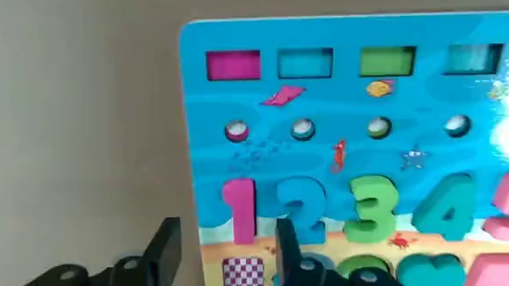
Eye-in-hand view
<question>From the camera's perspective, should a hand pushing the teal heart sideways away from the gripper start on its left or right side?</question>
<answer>left</answer>
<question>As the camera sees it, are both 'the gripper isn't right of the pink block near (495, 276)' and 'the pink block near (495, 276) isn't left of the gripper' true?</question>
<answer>yes</answer>
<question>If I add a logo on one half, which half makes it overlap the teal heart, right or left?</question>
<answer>right</answer>
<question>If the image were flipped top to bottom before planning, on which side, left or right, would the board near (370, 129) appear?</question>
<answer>right</answer>
